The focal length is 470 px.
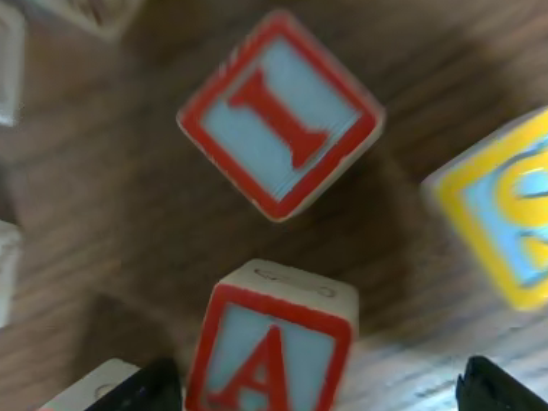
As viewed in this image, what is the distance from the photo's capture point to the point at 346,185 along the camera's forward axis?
0.119m

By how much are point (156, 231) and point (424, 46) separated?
8.4cm

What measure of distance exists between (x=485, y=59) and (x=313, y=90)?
0.168 ft

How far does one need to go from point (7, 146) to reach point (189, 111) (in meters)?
0.072

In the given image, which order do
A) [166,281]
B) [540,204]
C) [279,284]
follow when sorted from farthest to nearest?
[166,281], [279,284], [540,204]

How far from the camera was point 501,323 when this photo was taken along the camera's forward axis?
11.3cm

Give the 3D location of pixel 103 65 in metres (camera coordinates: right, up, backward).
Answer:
(-0.045, 0.037, -0.131)

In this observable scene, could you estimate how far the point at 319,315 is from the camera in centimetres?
9.1

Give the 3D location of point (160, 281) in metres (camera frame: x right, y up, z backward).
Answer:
(-0.030, -0.021, -0.130)

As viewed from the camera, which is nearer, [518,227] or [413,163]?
[518,227]

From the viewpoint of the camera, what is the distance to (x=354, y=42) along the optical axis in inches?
4.62

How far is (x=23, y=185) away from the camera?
0.449 ft

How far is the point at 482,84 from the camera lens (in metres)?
0.111

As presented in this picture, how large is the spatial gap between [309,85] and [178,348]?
0.266 feet

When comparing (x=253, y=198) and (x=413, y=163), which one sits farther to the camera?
(x=413, y=163)

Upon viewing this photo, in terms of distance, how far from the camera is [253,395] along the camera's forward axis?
0.094 m

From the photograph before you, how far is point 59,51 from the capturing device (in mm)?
133

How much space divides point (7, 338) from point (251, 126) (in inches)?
4.03

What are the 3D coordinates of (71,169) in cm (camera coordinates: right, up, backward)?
(-5.5, 1.0, -13.4)

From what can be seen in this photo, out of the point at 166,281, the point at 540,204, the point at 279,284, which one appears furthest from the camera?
the point at 166,281

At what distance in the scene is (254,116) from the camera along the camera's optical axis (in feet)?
0.300

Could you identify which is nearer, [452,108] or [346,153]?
[346,153]

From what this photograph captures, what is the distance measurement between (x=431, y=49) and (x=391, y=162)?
2.9 cm
